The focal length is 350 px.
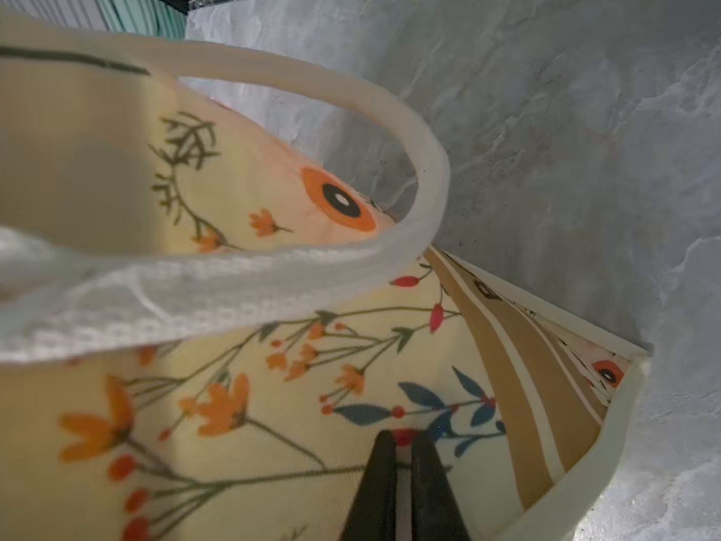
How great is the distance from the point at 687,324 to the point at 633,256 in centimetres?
5.2

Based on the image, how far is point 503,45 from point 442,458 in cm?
31.6

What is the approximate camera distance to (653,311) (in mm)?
221

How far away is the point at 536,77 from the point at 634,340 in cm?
20.5

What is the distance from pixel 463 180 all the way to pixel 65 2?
658 mm

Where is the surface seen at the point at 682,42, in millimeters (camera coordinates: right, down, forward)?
(221, -146, 210)

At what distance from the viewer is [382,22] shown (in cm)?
36.5

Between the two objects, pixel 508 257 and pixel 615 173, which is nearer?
pixel 615 173

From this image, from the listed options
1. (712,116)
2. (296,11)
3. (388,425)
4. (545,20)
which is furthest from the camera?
(296,11)

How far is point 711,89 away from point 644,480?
0.250m

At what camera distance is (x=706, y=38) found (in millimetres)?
202

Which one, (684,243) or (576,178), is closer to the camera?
(684,243)

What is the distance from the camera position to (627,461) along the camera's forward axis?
0.760ft

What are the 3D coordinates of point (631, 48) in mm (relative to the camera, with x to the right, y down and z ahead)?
(198, -152, 227)

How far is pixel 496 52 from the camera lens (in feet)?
0.948

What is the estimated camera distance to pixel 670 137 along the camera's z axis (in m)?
0.214

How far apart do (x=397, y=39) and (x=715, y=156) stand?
29.1 centimetres

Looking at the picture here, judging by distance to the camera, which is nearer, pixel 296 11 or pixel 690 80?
pixel 690 80

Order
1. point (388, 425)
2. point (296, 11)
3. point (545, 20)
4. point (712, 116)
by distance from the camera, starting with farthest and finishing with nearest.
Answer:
point (296, 11) > point (545, 20) > point (712, 116) > point (388, 425)

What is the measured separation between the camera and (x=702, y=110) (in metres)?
0.203

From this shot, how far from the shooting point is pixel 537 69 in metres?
0.268

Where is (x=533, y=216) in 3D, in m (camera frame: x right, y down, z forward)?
(0.142, -0.042, 0.269)

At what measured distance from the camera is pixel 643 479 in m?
0.227
